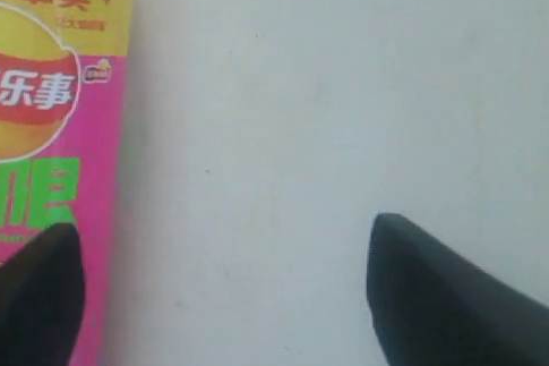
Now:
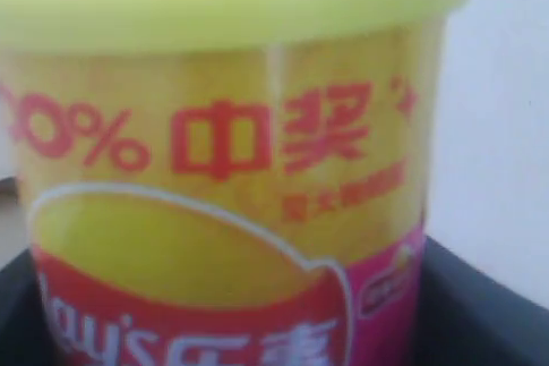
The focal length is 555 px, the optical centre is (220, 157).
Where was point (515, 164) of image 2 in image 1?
[435, 57]
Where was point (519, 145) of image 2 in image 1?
[439, 36]
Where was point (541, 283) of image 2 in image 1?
[460, 182]
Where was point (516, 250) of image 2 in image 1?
[436, 150]
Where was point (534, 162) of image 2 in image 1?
[455, 54]
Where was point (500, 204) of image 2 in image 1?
[420, 102]
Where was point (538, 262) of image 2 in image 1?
[457, 160]
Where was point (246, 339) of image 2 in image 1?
moved
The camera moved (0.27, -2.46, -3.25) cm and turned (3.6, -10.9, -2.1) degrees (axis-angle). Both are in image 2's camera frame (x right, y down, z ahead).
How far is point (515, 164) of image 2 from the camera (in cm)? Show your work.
In image 1: (435, 57)
Lens distortion: small
With the camera's turn undone = (435, 57) rotated by (-3.6, 10.9, 2.1) degrees = (568, 95)
Shift in y = 95 - 164 = -69 px
Pixels from centre = 95 - 157 = -62 px
Depth = (focal length * move down - pixels from centre * move ahead) / shift = (555 * (-2.46) - (-62) * (-3.25)) / (-69) = (-1365.3 - 201.5) / (-69) = -1566.8 / (-69) = 22.7 cm
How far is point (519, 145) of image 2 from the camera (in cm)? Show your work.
In image 1: (439, 36)
Lens distortion: small
With the camera's turn undone = (439, 36) rotated by (-3.6, 10.9, 2.1) degrees = (573, 73)
Shift in y = 73 - 145 = -72 px
Pixels from centre = 73 - 157 = -84 px
Depth = (focal length * move down - pixels from centre * move ahead) / shift = (555 * (-2.46) - (-84) * (-3.25)) / (-72) = (-1365.3 - 273) / (-72) = -1638.3 / (-72) = 22.8 cm
